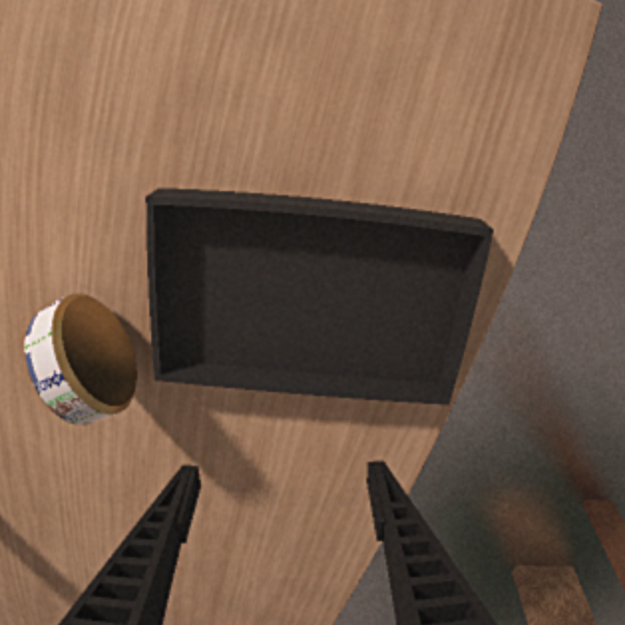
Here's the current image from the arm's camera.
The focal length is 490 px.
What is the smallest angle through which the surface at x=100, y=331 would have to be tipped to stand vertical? approx. 0°
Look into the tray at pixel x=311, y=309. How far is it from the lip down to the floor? approx. 2 cm
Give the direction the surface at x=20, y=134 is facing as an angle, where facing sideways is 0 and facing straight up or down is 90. approx. 90°
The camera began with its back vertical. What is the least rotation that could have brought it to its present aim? approx. 65°
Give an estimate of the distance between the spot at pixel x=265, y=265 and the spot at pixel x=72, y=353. approx. 13 cm
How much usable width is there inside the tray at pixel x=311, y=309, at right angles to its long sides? approx. 12 cm
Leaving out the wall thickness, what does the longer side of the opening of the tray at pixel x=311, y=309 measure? approx. 20 cm
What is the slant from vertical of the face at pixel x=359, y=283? approx. 90°
